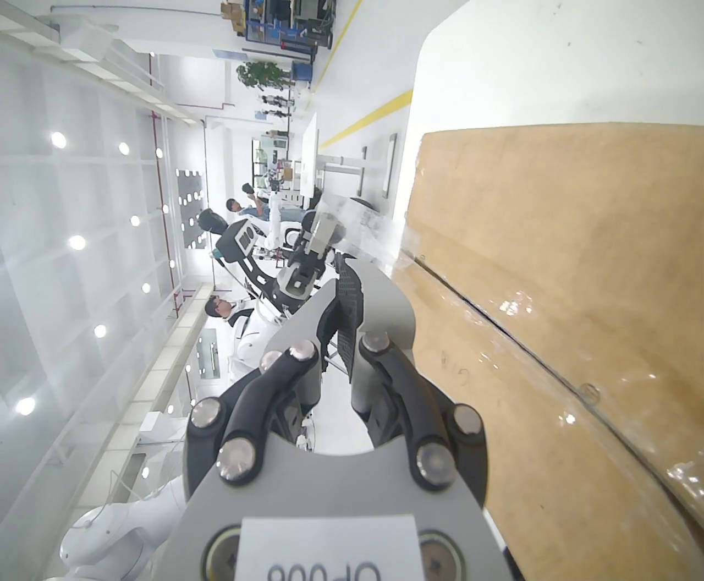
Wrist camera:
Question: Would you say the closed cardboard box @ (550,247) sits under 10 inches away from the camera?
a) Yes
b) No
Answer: a) Yes

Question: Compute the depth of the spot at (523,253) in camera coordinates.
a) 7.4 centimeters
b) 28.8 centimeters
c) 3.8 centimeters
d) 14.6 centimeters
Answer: d) 14.6 centimeters

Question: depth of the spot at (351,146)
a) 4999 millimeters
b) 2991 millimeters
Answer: b) 2991 millimeters

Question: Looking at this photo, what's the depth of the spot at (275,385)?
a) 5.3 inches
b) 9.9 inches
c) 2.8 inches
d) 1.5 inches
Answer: c) 2.8 inches

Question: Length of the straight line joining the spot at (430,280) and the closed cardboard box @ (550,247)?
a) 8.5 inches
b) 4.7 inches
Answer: b) 4.7 inches

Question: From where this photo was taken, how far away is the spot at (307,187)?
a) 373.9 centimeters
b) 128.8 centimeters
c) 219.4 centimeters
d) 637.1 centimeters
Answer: c) 219.4 centimeters

